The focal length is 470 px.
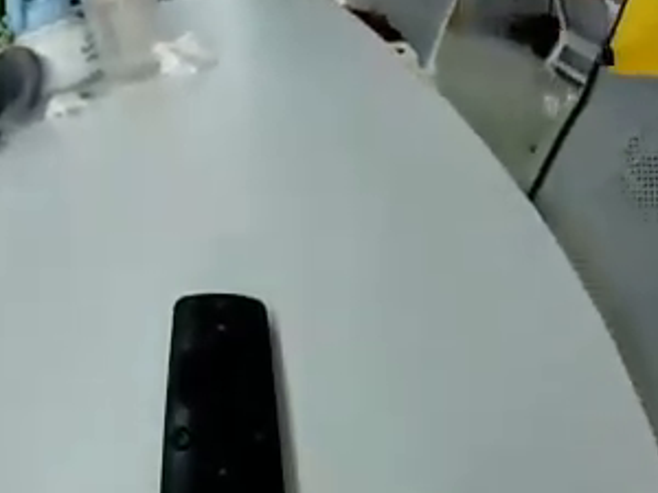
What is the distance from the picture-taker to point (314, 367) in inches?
6.72

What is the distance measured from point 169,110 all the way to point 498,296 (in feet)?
1.019

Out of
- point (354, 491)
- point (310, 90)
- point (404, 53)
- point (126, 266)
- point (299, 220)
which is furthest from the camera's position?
point (404, 53)

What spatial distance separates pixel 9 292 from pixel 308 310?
160 millimetres

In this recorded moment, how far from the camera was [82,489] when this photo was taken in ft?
0.411

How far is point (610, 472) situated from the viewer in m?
0.138

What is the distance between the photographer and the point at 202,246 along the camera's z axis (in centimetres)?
22.7

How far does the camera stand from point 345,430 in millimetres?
150

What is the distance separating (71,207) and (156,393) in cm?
16.9

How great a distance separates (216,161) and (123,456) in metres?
0.208

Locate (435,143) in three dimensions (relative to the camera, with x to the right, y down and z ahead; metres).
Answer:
(0.077, -0.077, 0.326)

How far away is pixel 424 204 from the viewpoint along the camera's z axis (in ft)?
0.857

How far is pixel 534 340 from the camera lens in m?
0.186

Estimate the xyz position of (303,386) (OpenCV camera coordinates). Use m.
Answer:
(-0.009, 0.051, 0.163)

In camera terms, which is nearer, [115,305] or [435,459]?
[435,459]

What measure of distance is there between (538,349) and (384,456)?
87 mm

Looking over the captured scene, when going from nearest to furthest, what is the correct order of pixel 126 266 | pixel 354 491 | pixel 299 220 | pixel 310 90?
pixel 354 491 → pixel 126 266 → pixel 299 220 → pixel 310 90

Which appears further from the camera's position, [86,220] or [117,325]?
[86,220]

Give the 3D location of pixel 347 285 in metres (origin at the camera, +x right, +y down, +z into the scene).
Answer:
(0.008, 0.017, 0.206)

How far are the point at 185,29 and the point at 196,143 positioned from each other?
1.637ft

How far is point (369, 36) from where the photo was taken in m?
0.605

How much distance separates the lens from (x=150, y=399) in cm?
15.6

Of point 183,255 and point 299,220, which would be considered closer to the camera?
point 183,255
